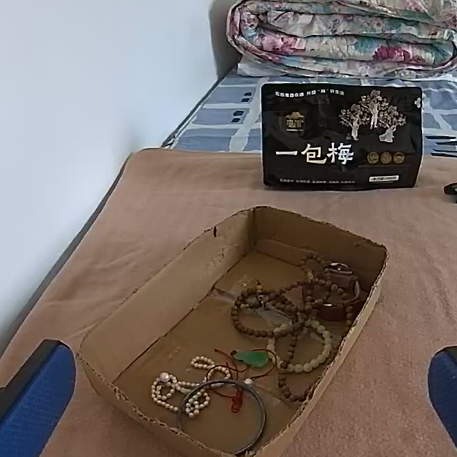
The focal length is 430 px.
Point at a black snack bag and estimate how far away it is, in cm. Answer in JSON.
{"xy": [341, 137], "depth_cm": 59.2}
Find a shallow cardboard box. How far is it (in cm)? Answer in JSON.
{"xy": [135, 315], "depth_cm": 36.6}
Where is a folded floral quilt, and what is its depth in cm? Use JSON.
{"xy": [344, 25], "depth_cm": 114.3}
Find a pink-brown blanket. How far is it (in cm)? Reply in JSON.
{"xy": [456, 273], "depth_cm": 45.2}
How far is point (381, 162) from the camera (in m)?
0.600
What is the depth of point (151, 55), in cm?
77.9
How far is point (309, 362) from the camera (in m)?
0.358
